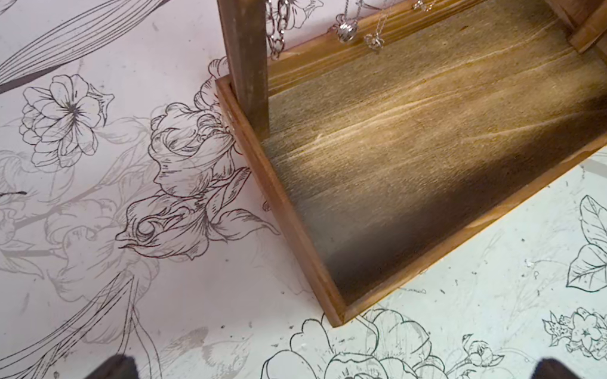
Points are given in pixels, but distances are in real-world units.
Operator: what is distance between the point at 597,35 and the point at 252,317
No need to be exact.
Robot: Straight line: 32 cm.
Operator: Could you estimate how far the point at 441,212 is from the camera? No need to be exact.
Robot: The depth is 26 cm.
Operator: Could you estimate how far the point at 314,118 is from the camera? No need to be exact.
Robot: The depth is 28 cm.
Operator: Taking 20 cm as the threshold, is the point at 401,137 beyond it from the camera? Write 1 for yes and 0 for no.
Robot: 1
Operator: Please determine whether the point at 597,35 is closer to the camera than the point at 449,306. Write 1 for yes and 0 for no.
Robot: 0
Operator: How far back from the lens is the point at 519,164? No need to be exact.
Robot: I'd estimate 27 cm.
